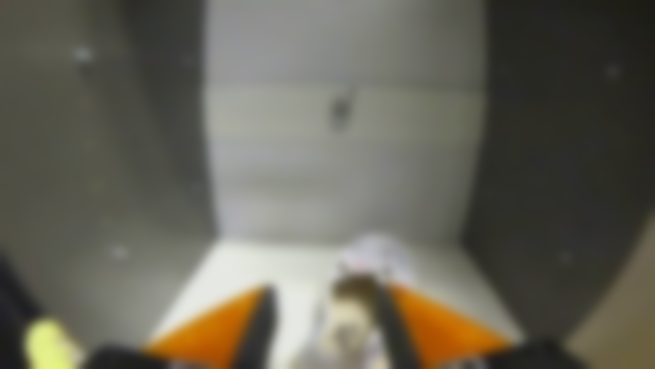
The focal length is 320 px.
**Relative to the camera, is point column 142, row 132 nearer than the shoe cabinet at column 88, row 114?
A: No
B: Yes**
A

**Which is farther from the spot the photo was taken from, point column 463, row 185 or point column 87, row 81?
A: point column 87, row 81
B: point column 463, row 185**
B

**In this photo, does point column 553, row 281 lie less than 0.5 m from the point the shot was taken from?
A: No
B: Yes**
B

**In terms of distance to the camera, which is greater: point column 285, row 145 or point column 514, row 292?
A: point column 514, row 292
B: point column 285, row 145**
B

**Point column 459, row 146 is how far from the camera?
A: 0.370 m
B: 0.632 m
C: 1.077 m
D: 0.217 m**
A

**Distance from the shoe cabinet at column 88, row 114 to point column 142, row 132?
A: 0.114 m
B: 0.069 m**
B

